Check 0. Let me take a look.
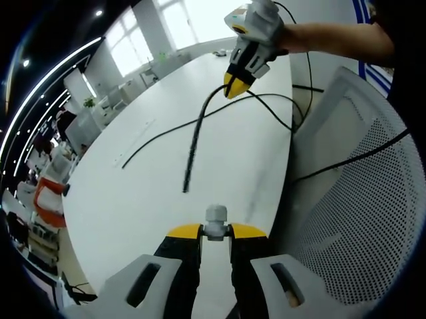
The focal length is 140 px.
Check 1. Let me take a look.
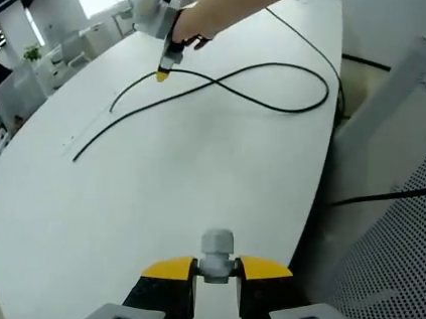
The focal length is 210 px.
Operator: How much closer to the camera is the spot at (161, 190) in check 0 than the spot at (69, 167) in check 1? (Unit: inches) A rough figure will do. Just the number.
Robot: 4
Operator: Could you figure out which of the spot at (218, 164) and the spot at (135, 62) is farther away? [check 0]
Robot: spot at (135, 62)
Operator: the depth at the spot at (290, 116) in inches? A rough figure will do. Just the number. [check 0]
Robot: 15
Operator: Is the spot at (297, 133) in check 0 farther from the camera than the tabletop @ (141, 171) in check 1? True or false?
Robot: False.
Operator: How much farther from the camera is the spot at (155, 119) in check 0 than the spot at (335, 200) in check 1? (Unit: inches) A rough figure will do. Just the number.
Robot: 14
